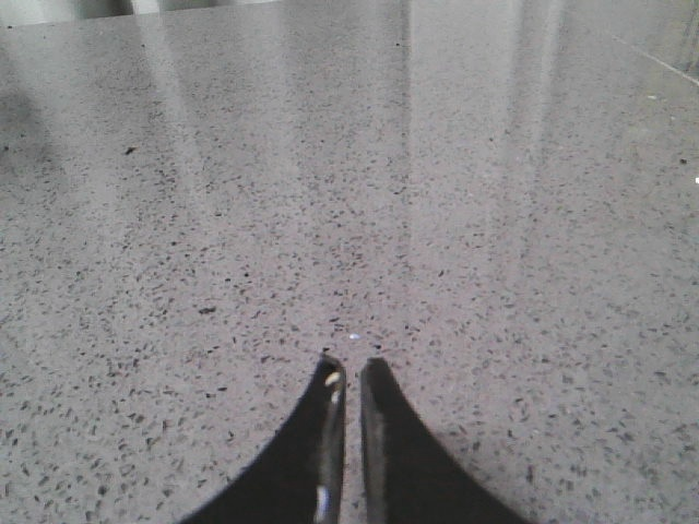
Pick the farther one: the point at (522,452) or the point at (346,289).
the point at (346,289)

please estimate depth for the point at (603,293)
approx. 20 cm

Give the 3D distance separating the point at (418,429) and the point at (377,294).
approx. 12 cm

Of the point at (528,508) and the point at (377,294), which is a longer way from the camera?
the point at (377,294)

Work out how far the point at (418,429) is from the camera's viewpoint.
approx. 8 cm

